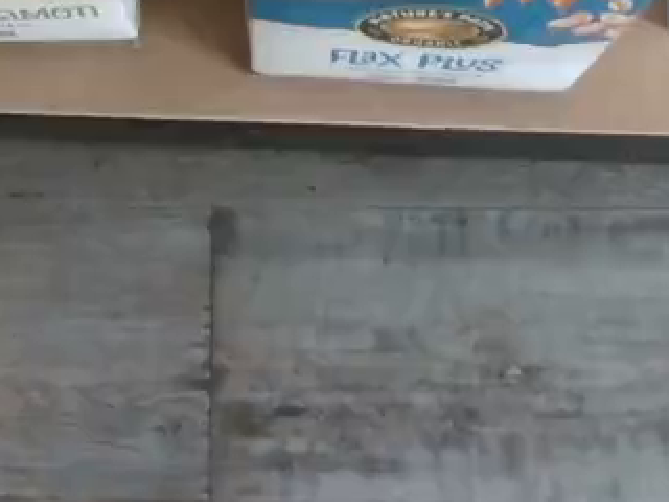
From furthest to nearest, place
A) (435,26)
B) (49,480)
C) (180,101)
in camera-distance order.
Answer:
(49,480), (180,101), (435,26)

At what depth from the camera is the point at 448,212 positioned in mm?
584

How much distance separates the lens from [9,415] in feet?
1.867

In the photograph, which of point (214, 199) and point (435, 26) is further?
point (214, 199)

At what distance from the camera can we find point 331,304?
578 mm

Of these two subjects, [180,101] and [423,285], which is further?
[423,285]

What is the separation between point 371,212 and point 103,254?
0.125 meters

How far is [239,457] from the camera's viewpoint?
22.48 inches

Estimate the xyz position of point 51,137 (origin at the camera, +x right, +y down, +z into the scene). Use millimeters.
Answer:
(-131, -53, 576)

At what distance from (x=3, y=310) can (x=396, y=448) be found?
190mm

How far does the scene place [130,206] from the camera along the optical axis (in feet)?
1.898

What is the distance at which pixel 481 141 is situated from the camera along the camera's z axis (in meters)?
0.547

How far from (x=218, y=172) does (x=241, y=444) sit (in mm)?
125

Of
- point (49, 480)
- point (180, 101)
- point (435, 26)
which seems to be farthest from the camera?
point (49, 480)

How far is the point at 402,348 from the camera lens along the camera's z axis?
57.8 cm

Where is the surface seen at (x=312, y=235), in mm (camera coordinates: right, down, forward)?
(-10, -7, 580)

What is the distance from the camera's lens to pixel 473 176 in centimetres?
58.6

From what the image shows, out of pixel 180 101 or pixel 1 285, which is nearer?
pixel 180 101

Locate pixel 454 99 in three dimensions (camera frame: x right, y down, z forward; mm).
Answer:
(48, -61, 505)

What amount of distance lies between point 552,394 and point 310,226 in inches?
5.24

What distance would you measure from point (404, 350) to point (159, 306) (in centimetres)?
11.4

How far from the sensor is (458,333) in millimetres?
579
